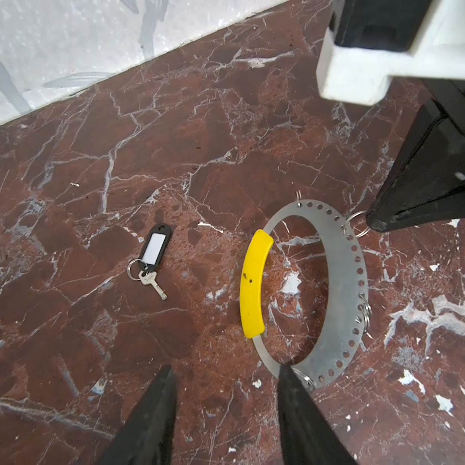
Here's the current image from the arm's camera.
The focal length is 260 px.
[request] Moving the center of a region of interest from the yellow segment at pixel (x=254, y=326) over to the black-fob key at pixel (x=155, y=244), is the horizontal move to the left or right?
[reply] left
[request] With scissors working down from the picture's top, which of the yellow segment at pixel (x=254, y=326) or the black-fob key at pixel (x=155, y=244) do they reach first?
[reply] the black-fob key
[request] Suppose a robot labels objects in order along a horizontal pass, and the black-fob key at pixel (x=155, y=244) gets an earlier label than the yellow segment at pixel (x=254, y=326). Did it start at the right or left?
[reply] left
